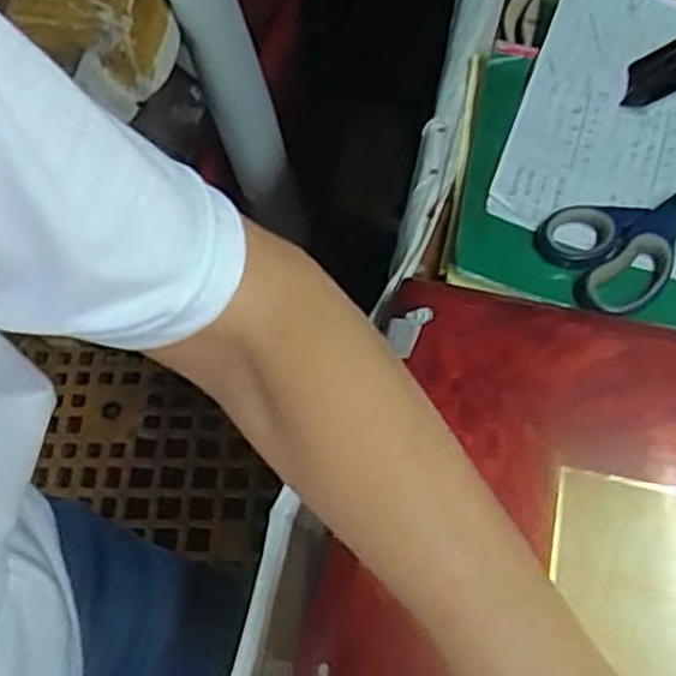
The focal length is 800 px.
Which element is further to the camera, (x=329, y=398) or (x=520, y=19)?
(x=520, y=19)

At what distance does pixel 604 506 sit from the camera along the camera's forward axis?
385 millimetres

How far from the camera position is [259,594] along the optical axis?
0.413m

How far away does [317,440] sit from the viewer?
268 mm

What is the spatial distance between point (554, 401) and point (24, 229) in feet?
0.935

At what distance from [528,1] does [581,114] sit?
12.0cm

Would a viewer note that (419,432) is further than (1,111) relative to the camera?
Yes

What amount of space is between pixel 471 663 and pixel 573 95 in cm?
42.8

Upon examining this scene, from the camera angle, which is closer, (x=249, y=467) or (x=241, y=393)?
(x=241, y=393)

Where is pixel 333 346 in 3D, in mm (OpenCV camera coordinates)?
(-1, 3, 275)

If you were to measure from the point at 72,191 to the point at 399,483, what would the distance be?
5.19 inches

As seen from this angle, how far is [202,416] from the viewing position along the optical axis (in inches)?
45.03

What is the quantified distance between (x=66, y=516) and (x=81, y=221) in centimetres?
32.1

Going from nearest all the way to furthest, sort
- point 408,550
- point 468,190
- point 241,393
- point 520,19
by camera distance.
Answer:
point 408,550
point 241,393
point 468,190
point 520,19

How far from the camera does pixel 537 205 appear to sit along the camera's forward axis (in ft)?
1.682

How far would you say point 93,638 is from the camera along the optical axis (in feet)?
1.564

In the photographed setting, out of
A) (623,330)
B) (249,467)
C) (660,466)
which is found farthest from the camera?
(249,467)

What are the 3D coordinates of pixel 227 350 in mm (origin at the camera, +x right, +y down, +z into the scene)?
(-38, 4, 279)

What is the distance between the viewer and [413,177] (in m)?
0.553

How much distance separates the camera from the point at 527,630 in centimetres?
25.2

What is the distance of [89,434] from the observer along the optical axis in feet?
3.755

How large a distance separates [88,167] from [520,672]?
0.650 ft

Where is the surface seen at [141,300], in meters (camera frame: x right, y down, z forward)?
(-0.059, -0.011, 0.246)
